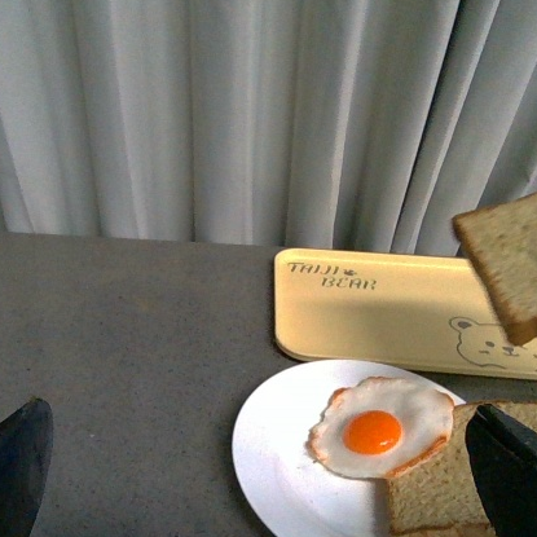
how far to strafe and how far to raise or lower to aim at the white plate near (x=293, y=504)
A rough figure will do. Right: 5cm and down: 22cm.
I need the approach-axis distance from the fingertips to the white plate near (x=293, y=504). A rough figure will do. 16cm.
